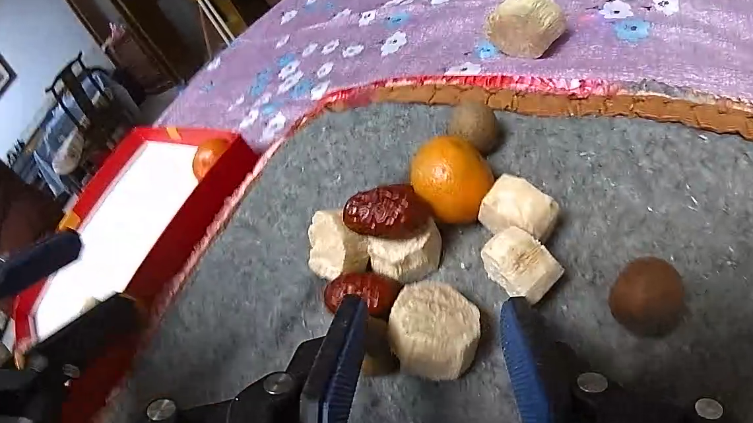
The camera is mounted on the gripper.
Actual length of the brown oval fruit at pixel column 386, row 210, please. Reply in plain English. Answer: Roughly 3.2cm at its longest.
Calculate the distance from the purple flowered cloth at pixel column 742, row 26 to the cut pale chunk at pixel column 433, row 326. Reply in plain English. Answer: Approximately 24.1cm.
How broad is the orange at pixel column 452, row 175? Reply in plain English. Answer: Just about 2.6cm.
